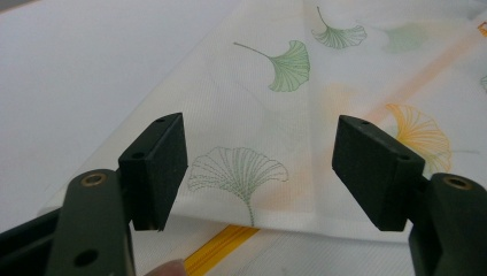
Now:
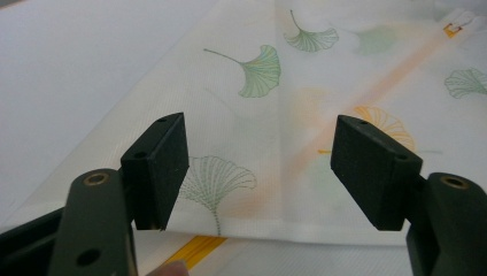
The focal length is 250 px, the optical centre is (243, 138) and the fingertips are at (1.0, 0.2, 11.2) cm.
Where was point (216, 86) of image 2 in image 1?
[246, 80]
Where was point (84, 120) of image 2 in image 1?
[114, 111]
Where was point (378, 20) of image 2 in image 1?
[408, 17]
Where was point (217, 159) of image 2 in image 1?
[249, 151]
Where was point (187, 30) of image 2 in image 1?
[216, 25]
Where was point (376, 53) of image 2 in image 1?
[406, 51]
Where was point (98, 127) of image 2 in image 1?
[128, 118]
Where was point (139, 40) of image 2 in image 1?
[167, 35]
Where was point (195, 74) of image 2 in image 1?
[225, 67]
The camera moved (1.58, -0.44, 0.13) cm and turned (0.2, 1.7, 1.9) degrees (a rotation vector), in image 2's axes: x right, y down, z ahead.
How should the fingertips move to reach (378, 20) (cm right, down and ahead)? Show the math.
Same point in image 1: (408, 17)
Lens distortion: small
Without the rotation = (408, 17) rotated by (-0.2, -1.7, -1.9) degrees = (393, 15)
Shift in x = 393 - 378 = 15 px
Pixels from centre = 393 - 243 = 150 px
Depth = (focal length * move right - pixels from centre * move ahead) / shift = (250 * 1.58 - 150 * 0.13) / 15 = (395 - 19.5) / 15 = 375.5 / 15 = 25.0 cm
Right of the camera ~ 13.6 cm
Down from the camera ~ -12.0 cm
From the fingertips = (right, down, depth) - fingertips = (13.6, -12.0, 25.0) - (1.0, 0.2, 11.2) = (12.6, -12.2, 13.8) cm
If I closed now, would that point be between the fingertips? no
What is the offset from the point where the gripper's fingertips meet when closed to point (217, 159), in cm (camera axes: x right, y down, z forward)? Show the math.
Same point in image 1: (249, 151)
Lens distortion: small
Without the rotation = (249, 151) rotated by (-0.2, -1.7, -1.9) degrees = (242, 152)
Shift in x = 242 - 217 = 25 px
Pixels from centre = 242 - 243 = -1 px
Depth = (focal length * move right - pixels from centre * move ahead) / shift = (250 * 1.58 - (-1) * 0.13) / 25 = (395 - (-0.13)) / 25 = 395.13 / 25 = 15.8 cm
Right of the camera = (x - centre x) * depth / focal length = (217 - 243) * 15.8 / 250 = -1.6 cm
Down from the camera = (y - centre y) * depth / focal length = (159 - 138) * 15.8 / 250 = 1.3 cm
From the fingertips = (right, down, depth) - fingertips = (-1.6, 1.3, 15.8) - (1.0, 0.2, 11.2) = (-2.6, 1.1, 4.6) cm
If I closed now, would that point be between the fingertips? no
